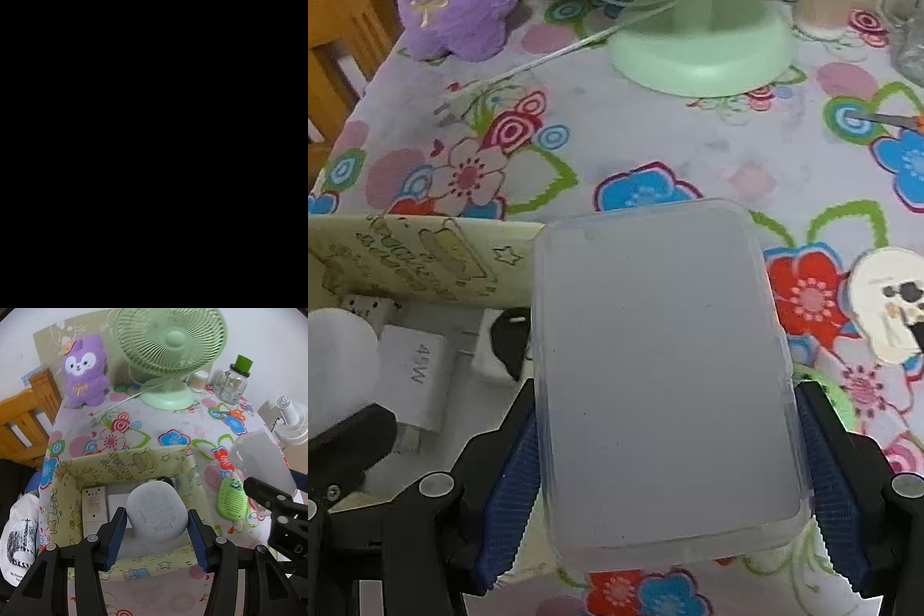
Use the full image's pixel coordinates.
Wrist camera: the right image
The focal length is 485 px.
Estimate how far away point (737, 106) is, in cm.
37.3
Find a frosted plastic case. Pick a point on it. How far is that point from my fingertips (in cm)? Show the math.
Where the fingertips would meet: pixel (676, 401), depth ≈ 12.9 cm
Frosted plastic case: pixel (661, 365), depth ≈ 10.2 cm
Ahead = object depth − fingertip depth = 10.2 − 12.9 = -2.7 cm
Right of the fingertips ≈ -0.4 cm
Down from the fingertips ≈ -1.6 cm
Total distance = √(ahead² + right² + down²) = √((-2.7)² + (-0.4)² + (-1.6)²) = 3.2 cm
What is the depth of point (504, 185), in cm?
34.1
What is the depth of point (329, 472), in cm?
9.8
